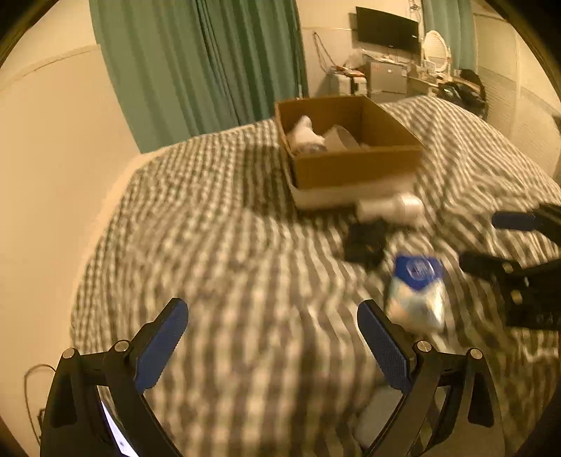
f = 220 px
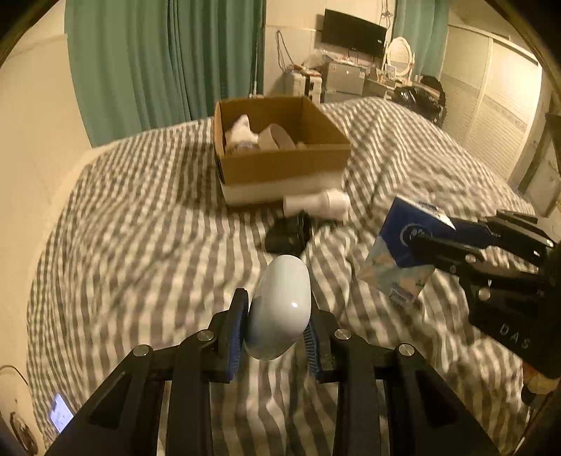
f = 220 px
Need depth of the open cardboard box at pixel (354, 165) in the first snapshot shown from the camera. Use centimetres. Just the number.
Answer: 23.4
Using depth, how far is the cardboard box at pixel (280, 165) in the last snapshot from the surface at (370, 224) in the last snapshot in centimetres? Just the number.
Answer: 14.3
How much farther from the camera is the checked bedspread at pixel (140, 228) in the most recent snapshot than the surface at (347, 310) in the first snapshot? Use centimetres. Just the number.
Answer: 5.9
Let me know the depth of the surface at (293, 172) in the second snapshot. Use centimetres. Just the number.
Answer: 27.6
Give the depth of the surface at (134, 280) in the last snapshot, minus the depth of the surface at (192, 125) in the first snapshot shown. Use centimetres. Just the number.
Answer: -114.4
